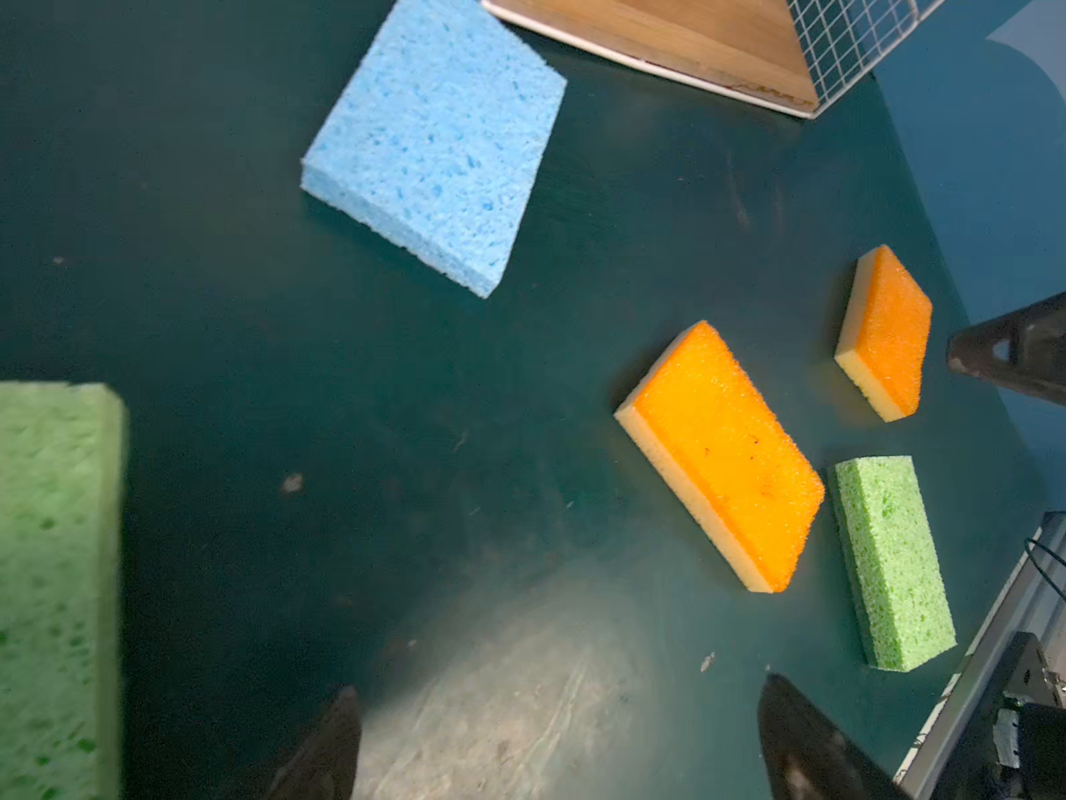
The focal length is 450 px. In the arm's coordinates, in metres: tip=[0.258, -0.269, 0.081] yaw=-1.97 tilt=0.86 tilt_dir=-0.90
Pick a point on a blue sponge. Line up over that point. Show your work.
Blue sponge: at (430, 143)
Where the gripper would land: (452, 644)
Offset right in the picture: about -0.024 m
Offset up in the picture: about 0.168 m
Picture right, in the arm's axes = (cos(yaw), sin(yaw)) = (cos(-1.97), sin(-1.97)) = (-0.389, -0.921)
Picture up, in the arm's axes = (-sin(yaw), cos(yaw)) = (0.921, -0.389)
Move = offset right * picture right + offset up * picture up = -0.024 * (-0.389, -0.921) + 0.168 * (0.921, -0.389) = (0.164, -0.043) m
New position = tip + move = (0.258, -0.269) + (0.164, -0.043) = (0.422, -0.312) m
Distance to move = sqrt(0.164^2 + (-0.043)^2) = 0.170 m
Lined up before the move (within 0.02 m)? 0.170 >= 0.02, so no
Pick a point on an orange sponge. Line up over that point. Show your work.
Orange sponge: at (696, 418)
Where the gripper would land: (452, 644)
Offset right in the picture: about 0.105 m
Offset up in the picture: about 0.086 m
Picture right, in the arm's axes = (cos(yaw), sin(yaw)) = (cos(-1.97), sin(-1.97)) = (-0.389, -0.921)
Picture up, in the arm's axes = (-sin(yaw), cos(yaw)) = (0.921, -0.389)
Move = offset right * picture right + offset up * picture up = 0.105 * (-0.389, -0.921) + 0.086 * (0.921, -0.389) = (0.038, -0.130) m
New position = tip + move = (0.258, -0.269) + (0.038, -0.130) = (0.296, -0.399) m
Distance to move = sqrt(0.038^2 + (-0.130)^2) = 0.135 m
Lined up before the move (within 0.02 m)? 0.135 >= 0.02, so no
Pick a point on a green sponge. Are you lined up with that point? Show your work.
Green sponge: at (892, 559)
Where the gripper would land: (452, 644)
Offset right in the picture: about 0.258 m
Offset up in the picture: about 0.025 m
Picture right, in the arm's axes = (cos(yaw), sin(yaw)) = (cos(-1.97), sin(-1.97)) = (-0.389, -0.921)
Picture up, in the arm's axes = (-sin(yaw), cos(yaw)) = (0.921, -0.389)
Move = offset right * picture right + offset up * picture up = 0.258 * (-0.389, -0.921) + 0.025 * (0.921, -0.389) = (-0.077, -0.247) m
New position = tip + move = (0.258, -0.269) + (-0.077, -0.247) = (0.181, -0.516) m
Distance to move = sqrt((-0.077)^2 + (-0.247)^2) = 0.259 m
Lined up (within 0.02 m)? 0.259 >= 0.02, so no
